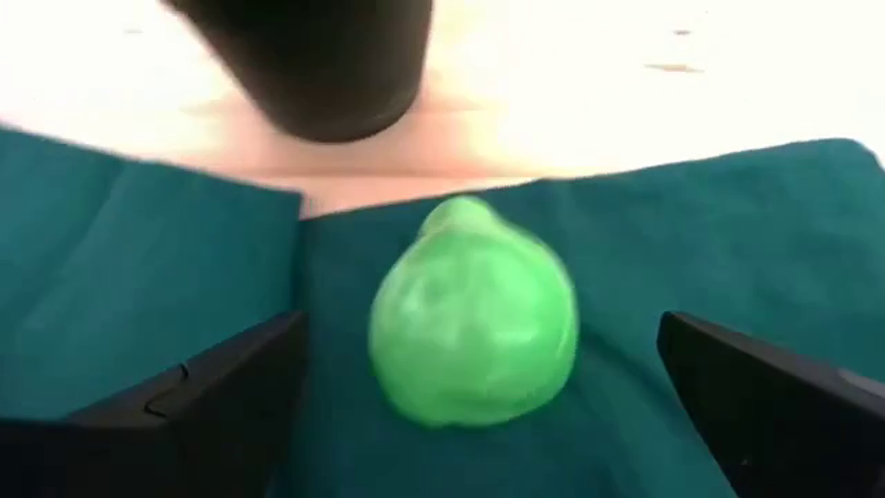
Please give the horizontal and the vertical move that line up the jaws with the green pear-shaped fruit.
3 mm left, 10 mm up
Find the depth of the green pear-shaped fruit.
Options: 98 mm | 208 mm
98 mm
